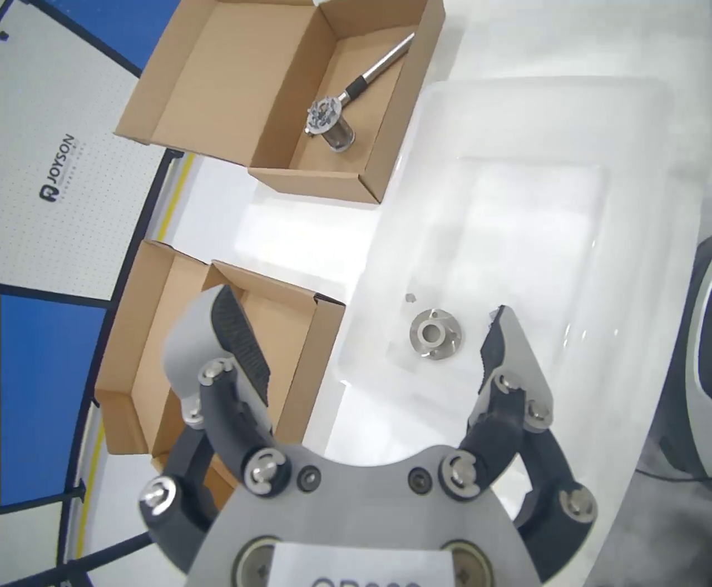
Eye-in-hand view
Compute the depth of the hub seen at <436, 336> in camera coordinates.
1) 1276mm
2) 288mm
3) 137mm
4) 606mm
2
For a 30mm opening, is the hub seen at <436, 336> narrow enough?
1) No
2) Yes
1
